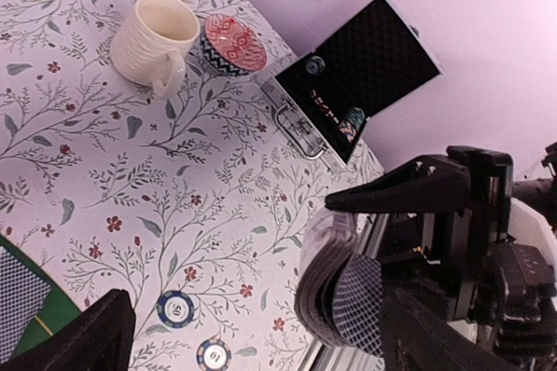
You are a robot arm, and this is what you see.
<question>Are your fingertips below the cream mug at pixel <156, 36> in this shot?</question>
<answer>yes</answer>
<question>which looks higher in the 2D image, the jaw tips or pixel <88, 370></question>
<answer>the jaw tips</answer>
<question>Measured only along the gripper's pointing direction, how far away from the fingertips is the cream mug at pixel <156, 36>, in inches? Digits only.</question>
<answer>11.3</answer>
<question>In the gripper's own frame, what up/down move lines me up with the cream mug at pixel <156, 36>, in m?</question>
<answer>up: 0.059</answer>
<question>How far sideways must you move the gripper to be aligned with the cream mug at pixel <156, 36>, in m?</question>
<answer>left: 0.113</answer>
